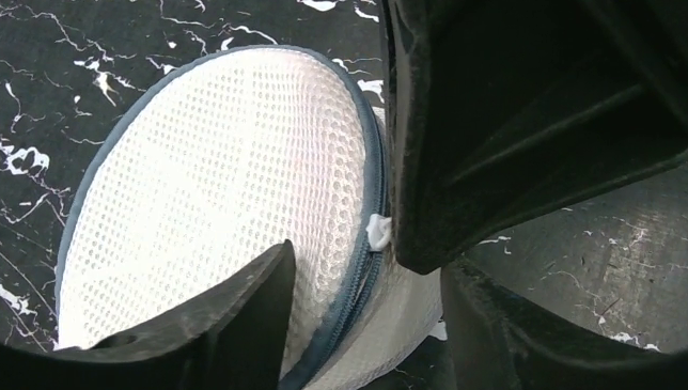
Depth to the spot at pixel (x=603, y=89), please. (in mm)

About 84 millimeters.

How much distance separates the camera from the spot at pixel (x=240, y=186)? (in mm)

Roughly 169 millimeters.

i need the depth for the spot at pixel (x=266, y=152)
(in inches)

I'd estimate 7 inches.

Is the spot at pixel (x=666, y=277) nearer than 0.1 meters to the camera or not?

no

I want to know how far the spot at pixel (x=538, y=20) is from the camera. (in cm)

Roughly 8 centimeters.

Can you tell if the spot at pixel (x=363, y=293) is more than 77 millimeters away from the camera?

yes

